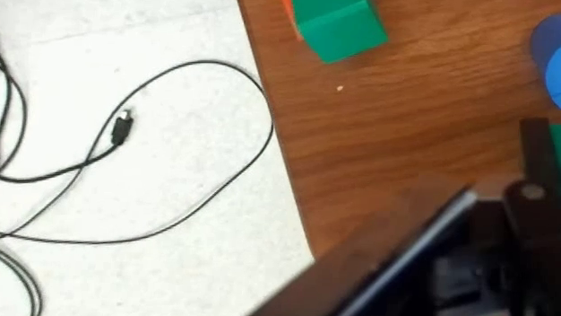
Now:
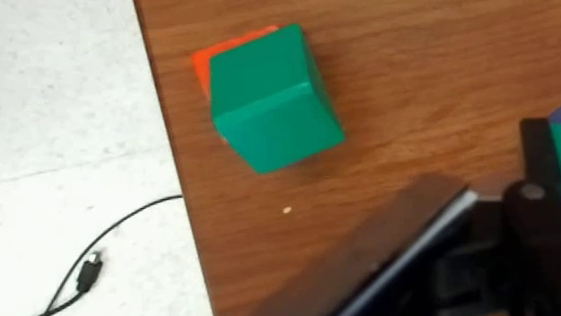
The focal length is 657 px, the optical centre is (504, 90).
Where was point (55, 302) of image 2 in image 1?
[93, 153]
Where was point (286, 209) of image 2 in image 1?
[339, 87]
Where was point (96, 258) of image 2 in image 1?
[127, 115]
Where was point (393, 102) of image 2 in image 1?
[421, 9]
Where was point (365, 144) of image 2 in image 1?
[399, 41]
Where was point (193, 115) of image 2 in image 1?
[267, 15]
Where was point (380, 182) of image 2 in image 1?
[410, 69]
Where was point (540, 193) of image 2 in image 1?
on the gripper
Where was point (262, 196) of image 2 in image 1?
[321, 77]
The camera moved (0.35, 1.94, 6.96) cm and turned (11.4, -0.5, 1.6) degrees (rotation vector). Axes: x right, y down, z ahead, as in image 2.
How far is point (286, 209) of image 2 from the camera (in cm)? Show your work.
Match in image 1: (339, 87)
Lens distortion: small
With the camera's turn undone = (339, 87) rotated by (-11.4, 0.5, -1.6) degrees = (344, 224)
Shift in x = 344 - 286 = 58 px
Pixels from centre = 344 - 504 = -160 px
Depth = (focal length * move right - pixels from centre * move ahead) / shift = (657 * 0.35 - (-160) * 6.96) / 58 = (229.95 - (-1113.6)) / 58 = 1343.55 / 58 = 23.2 cm
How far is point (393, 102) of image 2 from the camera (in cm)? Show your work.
Match in image 1: (421, 9)
Lens distortion: small
With the camera's turn undone = (421, 9) rotated by (-11.4, 0.5, -1.6) degrees = (427, 142)
Shift in y = 142 - 102 = 40 px
Pixels from centre = 142 - 90 = 52 px
Depth = (focal length * move down - pixels from centre * move ahead) / shift = (657 * 1.94 - 52 * 6.96) / 40 = (1274.58 - 361.92) / 40 = 912.66 / 40 = 22.8 cm
